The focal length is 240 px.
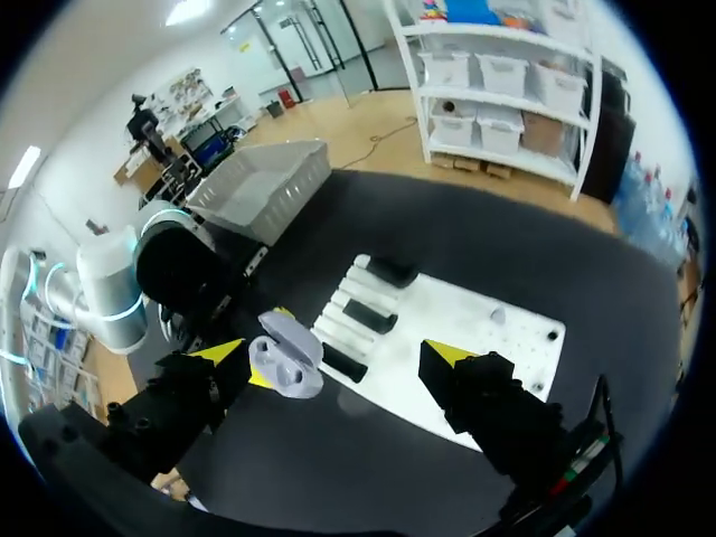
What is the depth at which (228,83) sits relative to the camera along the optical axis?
297.8cm

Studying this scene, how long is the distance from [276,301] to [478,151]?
5.115ft

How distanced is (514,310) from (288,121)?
378.0cm

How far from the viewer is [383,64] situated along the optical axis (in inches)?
96.25

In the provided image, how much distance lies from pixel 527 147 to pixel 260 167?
163.7cm

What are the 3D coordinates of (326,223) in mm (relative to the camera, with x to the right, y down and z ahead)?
(-30, -64, 398)

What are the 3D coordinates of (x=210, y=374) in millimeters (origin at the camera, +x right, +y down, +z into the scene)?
(-46, 39, 66)

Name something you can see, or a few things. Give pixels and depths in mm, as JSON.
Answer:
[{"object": "case", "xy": [288, 367], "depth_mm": 128}]

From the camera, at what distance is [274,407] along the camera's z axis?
246mm

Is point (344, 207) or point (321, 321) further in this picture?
point (344, 207)

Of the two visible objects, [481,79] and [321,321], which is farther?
[481,79]

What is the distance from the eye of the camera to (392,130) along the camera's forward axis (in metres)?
2.01

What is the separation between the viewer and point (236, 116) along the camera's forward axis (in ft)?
11.24

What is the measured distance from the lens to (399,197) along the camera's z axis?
379 millimetres

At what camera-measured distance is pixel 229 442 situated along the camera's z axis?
226mm

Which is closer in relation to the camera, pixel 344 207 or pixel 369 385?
pixel 369 385

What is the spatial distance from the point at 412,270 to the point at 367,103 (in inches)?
124.65

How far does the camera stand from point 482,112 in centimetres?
109.8
